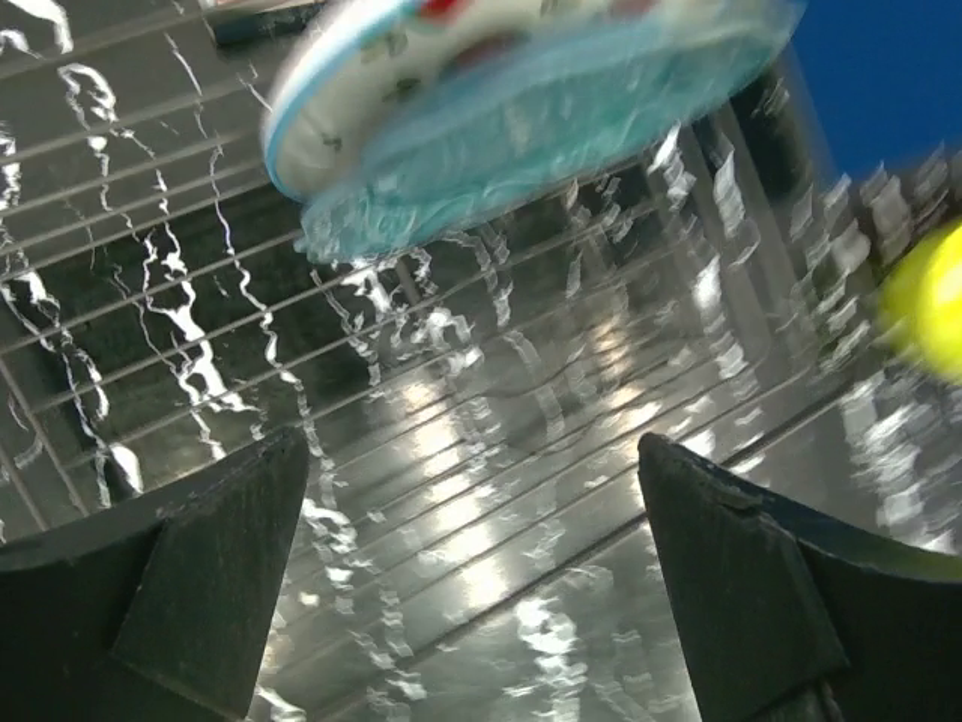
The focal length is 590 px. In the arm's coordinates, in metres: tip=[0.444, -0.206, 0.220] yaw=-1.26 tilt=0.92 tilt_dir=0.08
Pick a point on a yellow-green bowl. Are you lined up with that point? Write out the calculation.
Yellow-green bowl: at (929, 301)
Where the gripper would land if lowered straight down: (376, 404)
Error right in the image ≈ 0.361 m
Error up in the image ≈ 0.073 m
Image right, in the arm's axes = (cos(yaw), sin(yaw)) = (cos(-1.26), sin(-1.26)) = (0.306, -0.952)
Image up, in the arm's axes = (-sin(yaw), cos(yaw)) = (0.952, 0.306)
Move = error right × image right + error up × image up = 0.361 × (0.306, -0.952) + 0.073 × (0.952, 0.306) = (0.180, -0.321) m
Goal = tip + move = (0.444, -0.206) + (0.180, -0.321) = (0.624, -0.527) m
Distance to move = √(0.180² + (-0.321)²) = 0.368 m
Lined up (within 0.02 m)? 0.368 ≥ 0.02, so no
